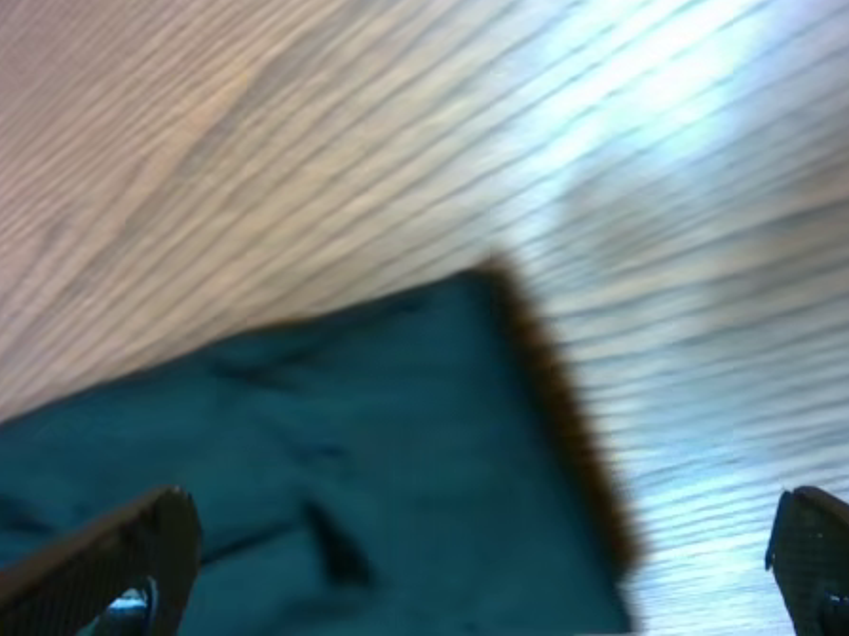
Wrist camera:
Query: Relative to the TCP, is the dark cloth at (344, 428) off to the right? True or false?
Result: False.
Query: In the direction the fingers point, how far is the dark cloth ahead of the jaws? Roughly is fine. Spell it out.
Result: Fourteen centimetres.
